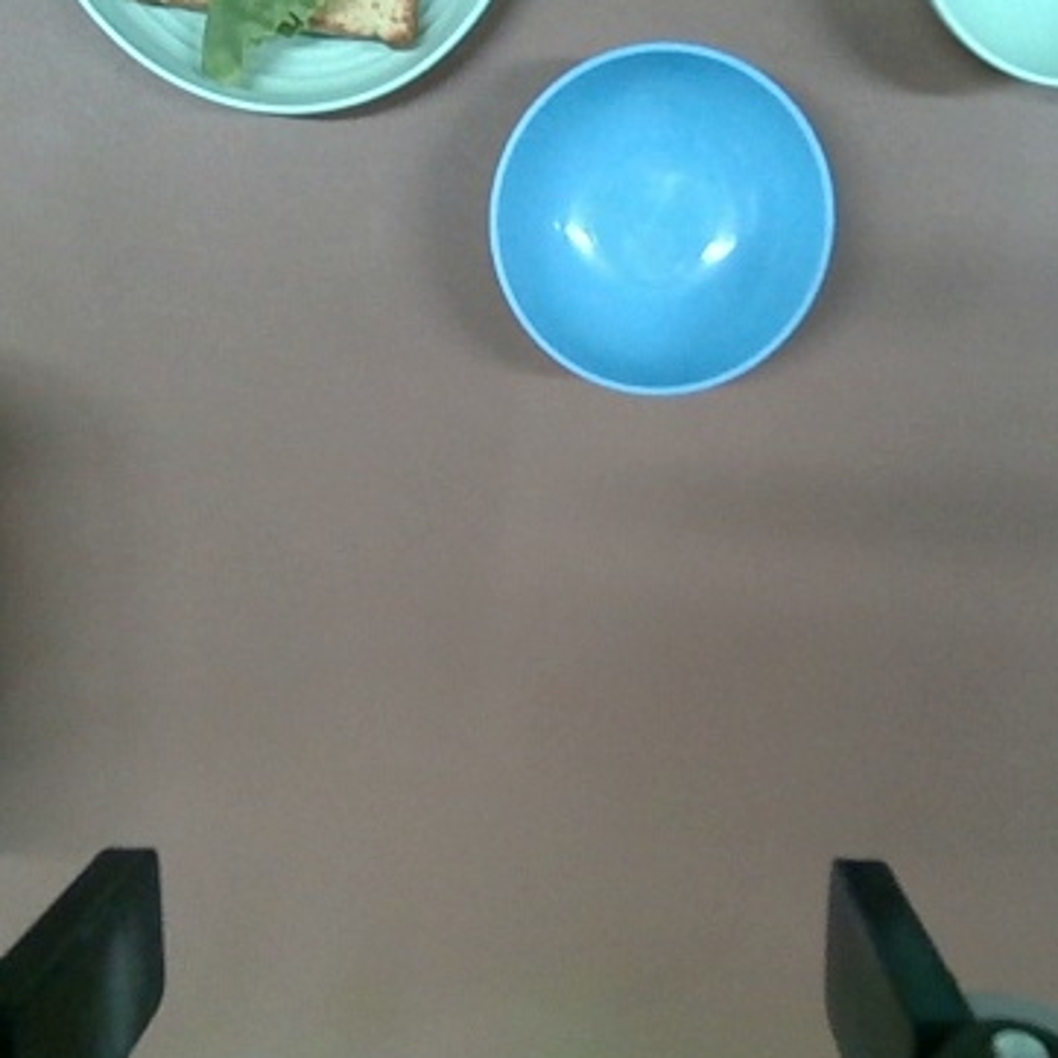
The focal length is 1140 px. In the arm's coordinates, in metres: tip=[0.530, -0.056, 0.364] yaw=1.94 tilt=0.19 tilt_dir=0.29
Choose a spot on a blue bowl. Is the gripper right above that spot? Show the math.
Blue bowl: at (661, 217)
Spot straight below the gripper: (555, 402)
Offset right in the image ≈ 0.047 m
Offset up in the image ≈ 0.084 m
Image right, in the arm's axes = (cos(yaw), sin(yaw)) = (cos(1.94), sin(1.94)) = (-0.361, 0.933)
Image up, in the arm's axes = (-sin(yaw), cos(yaw)) = (-0.933, -0.361)
Move = offset right * image right + offset up * image up = 0.047 * (-0.361, 0.933) + 0.084 * (-0.933, -0.361) = (-0.095, 0.014) m
Goal = tip + move = (0.530, -0.056) + (-0.095, 0.014) = (0.435, -0.042) m
Distance to move = sqrt((-0.095)^2 + 0.014^2) = 0.096 m
Lined up (within 0.02 m)? 0.096 >= 0.02, so no
